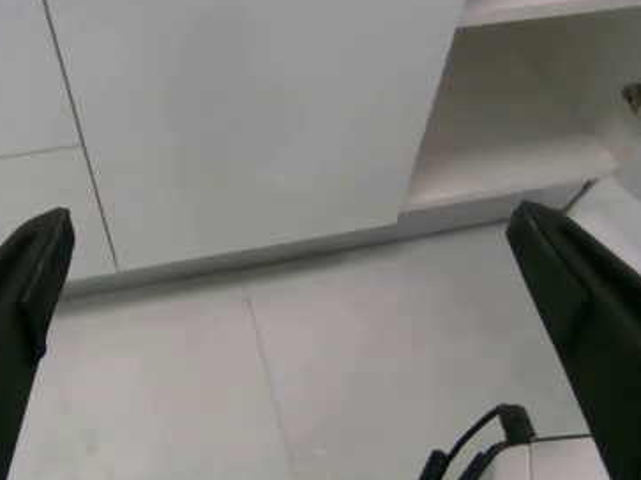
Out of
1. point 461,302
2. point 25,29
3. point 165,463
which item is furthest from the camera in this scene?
point 461,302

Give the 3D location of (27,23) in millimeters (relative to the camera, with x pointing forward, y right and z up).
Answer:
(442, -234, 173)

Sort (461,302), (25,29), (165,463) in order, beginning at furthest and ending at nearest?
(461,302) > (165,463) > (25,29)

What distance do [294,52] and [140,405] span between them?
0.457 m

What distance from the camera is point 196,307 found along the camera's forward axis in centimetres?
79.6

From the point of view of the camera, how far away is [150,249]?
0.686 metres

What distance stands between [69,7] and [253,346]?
1.558 feet

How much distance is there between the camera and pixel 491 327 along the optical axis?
0.839m

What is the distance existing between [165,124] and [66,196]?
5.35 inches

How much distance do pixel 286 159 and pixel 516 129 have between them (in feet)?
1.482

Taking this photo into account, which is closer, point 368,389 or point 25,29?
point 25,29

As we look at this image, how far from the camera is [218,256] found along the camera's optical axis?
813 millimetres

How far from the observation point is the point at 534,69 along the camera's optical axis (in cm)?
102.8

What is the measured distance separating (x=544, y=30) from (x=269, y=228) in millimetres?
588

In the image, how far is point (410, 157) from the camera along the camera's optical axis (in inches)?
28.01

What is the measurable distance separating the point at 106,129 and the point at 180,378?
1.123ft

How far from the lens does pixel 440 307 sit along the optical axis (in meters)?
0.848

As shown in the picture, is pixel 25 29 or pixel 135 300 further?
pixel 135 300

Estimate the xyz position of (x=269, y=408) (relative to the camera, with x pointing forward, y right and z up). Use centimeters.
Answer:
(71.5, -6.6, -21.3)

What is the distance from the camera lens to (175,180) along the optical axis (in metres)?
0.615

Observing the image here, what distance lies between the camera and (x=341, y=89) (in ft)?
1.955

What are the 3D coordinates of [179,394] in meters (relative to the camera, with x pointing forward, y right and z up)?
(0.710, -0.180, -0.197)
